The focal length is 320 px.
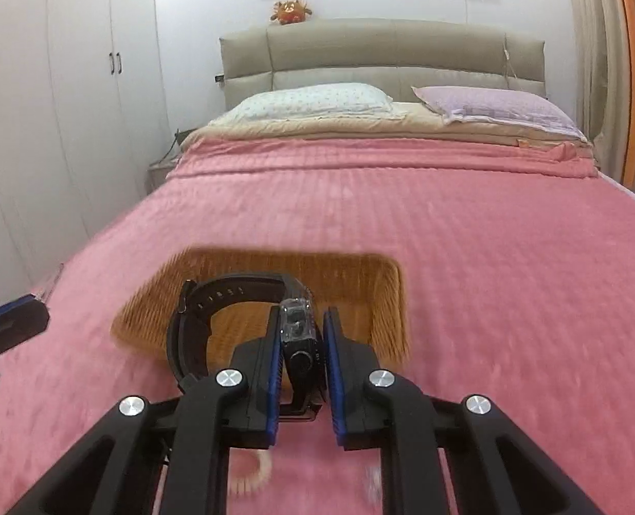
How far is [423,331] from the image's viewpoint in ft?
1.111

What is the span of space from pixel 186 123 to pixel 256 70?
2.159ft

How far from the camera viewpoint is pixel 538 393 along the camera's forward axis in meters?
0.238

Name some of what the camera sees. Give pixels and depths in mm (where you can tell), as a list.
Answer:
- bead bracelet (255, 476)
- black watch (299, 340): 96 mm
- woven basket (389, 299): 324 mm
- pink blanket (461, 242): 498 mm
- strap (204, 314): 138 mm

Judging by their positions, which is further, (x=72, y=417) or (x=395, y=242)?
(x=395, y=242)

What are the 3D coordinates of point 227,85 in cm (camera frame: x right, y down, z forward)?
(-50.8, -97.4, 155.5)

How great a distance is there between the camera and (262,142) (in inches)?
42.28

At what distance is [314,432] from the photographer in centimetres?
24.5

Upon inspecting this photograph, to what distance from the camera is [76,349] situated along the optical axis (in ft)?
1.043

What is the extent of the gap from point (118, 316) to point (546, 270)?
58.5cm

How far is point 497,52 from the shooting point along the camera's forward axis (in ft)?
4.165

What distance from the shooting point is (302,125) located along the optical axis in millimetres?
1073

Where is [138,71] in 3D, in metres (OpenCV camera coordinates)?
(-1.058, -1.100, 1.420)

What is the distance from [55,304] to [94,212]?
1119 mm

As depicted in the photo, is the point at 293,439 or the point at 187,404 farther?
the point at 293,439

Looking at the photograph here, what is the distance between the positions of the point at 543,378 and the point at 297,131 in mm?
1055

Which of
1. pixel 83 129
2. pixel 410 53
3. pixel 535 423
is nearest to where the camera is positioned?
pixel 535 423

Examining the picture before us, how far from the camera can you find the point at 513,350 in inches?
11.51
